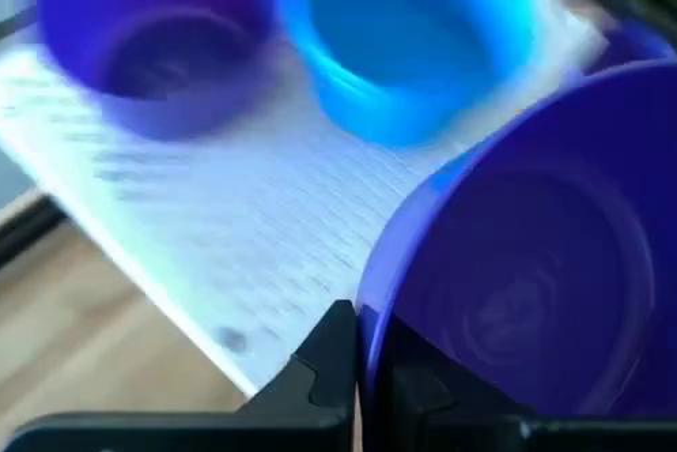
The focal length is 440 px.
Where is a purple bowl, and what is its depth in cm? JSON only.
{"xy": [163, 56], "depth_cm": 24.0}
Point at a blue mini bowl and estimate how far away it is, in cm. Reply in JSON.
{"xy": [408, 59], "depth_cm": 24.8}
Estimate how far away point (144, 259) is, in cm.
20.5
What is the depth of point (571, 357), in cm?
14.3
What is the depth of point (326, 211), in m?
0.223
